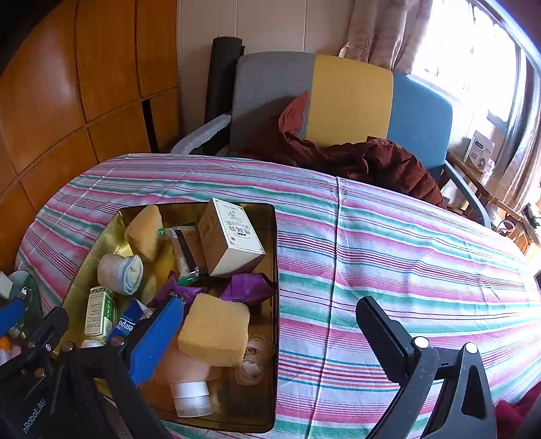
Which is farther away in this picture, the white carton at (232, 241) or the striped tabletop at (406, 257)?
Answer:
The striped tabletop.
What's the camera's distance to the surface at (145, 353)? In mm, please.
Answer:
Approximately 63 millimeters.
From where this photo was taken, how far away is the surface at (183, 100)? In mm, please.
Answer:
Approximately 1117 millimeters.
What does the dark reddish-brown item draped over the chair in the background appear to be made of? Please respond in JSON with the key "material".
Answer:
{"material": "fabric"}
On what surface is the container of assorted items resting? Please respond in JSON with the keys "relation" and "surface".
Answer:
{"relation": "on", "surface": "table with a multicoloured striped covering"}
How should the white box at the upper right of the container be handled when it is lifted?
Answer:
Grip opposite sides gently, without crushing it.
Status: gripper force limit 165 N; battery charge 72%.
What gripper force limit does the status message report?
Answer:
165 N
